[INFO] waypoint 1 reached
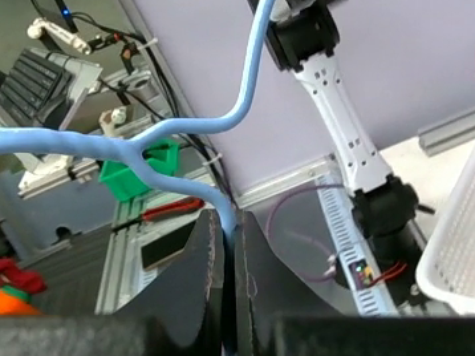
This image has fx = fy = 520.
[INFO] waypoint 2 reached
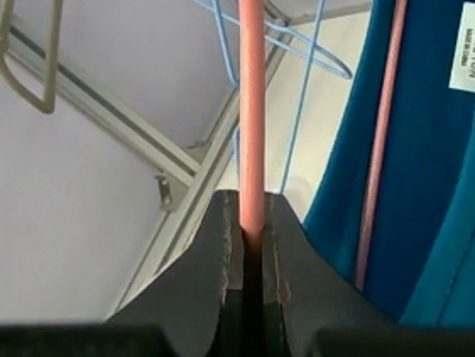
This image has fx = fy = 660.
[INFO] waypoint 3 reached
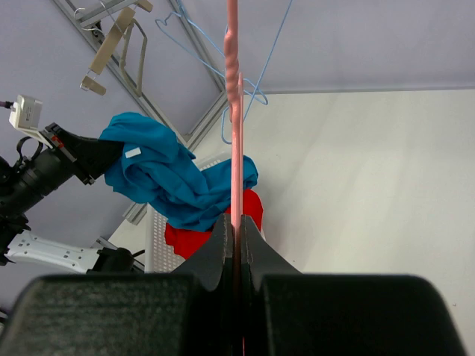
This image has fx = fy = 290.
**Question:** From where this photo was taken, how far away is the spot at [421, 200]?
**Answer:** 555mm

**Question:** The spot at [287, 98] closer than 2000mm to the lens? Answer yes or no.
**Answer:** yes

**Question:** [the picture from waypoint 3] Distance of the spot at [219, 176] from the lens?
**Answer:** 628mm

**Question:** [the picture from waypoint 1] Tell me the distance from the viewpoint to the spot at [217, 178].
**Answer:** 1010mm

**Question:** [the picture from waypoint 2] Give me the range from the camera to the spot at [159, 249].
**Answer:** 938mm

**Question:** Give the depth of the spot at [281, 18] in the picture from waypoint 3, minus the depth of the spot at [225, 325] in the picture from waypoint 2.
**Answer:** 747mm

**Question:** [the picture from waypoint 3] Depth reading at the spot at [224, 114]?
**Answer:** 1093mm

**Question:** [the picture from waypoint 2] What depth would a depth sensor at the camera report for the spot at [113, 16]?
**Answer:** 955mm

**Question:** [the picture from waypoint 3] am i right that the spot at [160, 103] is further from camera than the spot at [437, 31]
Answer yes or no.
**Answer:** yes

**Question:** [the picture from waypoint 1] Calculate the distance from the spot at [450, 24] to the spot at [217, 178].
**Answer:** 508mm

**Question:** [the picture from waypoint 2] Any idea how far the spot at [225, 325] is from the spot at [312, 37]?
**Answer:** 959mm

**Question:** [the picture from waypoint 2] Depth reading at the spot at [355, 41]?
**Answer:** 944mm

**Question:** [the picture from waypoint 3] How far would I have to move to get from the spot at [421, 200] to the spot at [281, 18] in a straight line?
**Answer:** 609mm

